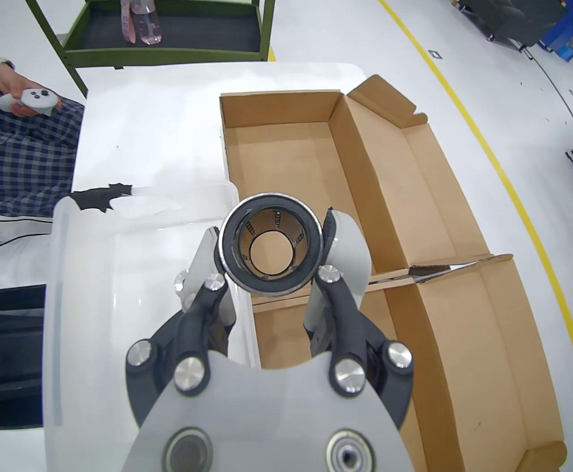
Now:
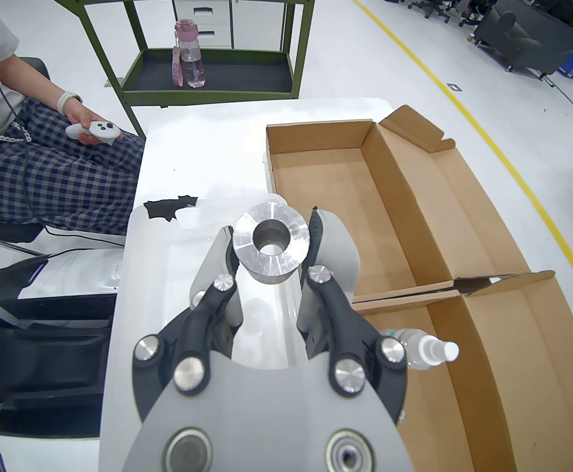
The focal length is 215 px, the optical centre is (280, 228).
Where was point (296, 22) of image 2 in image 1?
out of view
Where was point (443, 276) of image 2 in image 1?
[400, 263]
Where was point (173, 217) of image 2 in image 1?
[109, 207]
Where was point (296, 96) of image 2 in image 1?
[265, 57]
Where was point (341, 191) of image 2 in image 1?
[305, 170]
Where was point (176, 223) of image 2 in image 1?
[114, 213]
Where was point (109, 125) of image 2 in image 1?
[44, 92]
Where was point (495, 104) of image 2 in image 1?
[474, 75]
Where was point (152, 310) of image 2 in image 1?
[99, 306]
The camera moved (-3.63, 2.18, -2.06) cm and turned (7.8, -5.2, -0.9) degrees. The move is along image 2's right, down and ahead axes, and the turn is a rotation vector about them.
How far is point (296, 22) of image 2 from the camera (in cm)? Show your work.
Same point in image 1: out of view, so can't triangulate
Depth by eye ≈ 217.3 cm
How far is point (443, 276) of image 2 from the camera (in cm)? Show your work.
Same point in image 1: (400, 263)
Lens distortion: too large to triangulate
Depth by eye ≈ 28.0 cm
